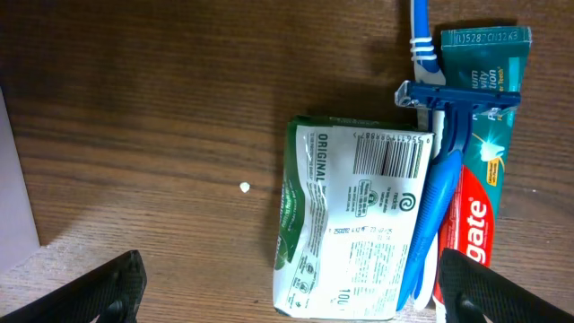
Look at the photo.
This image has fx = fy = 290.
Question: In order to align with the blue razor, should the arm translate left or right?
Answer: right

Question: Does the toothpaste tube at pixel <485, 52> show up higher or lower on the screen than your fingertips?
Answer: higher

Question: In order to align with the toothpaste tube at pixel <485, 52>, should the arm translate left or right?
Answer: right

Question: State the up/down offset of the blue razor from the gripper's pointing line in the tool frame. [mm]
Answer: up by 46 mm

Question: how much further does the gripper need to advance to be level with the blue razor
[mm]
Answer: 35 mm

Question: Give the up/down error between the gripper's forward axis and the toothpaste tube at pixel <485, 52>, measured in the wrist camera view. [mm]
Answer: up by 62 mm

